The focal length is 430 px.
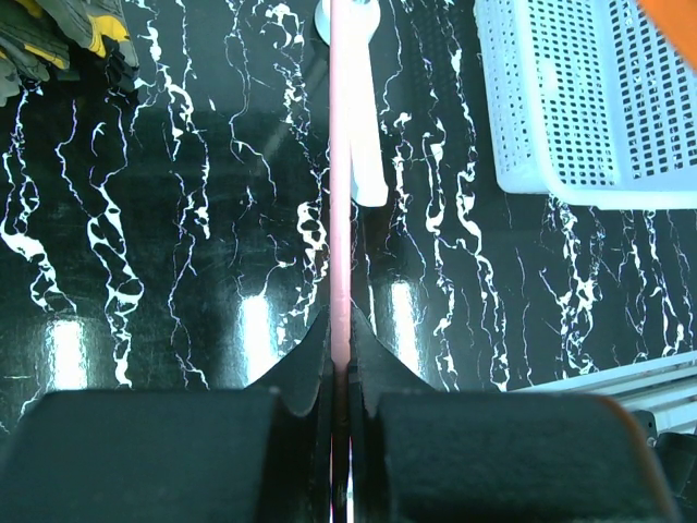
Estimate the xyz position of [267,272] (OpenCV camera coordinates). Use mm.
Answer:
(-71, 6, 366)

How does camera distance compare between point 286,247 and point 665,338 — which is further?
point 665,338

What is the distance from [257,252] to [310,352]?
27.0 cm

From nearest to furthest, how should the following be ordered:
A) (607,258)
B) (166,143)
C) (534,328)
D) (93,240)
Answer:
(93,240) → (166,143) → (534,328) → (607,258)

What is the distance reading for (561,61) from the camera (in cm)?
50.6

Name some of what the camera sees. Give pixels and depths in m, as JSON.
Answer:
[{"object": "basket", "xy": [588, 98], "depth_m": 0.514}]

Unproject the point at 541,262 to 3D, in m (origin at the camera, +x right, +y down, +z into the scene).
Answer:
(0.213, -0.004, 0.471)

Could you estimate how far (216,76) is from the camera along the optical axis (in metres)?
0.368

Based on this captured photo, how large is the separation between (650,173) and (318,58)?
40.8 centimetres

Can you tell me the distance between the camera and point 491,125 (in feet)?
1.493

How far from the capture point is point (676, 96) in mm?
472

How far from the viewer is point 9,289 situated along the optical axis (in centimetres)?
30.2

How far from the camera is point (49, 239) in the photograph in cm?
31.3

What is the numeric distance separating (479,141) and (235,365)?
0.338 metres

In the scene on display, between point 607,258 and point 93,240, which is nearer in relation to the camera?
point 93,240

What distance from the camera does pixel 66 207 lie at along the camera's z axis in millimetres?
319

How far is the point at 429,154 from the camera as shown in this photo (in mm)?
435

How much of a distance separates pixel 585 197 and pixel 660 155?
21.9cm
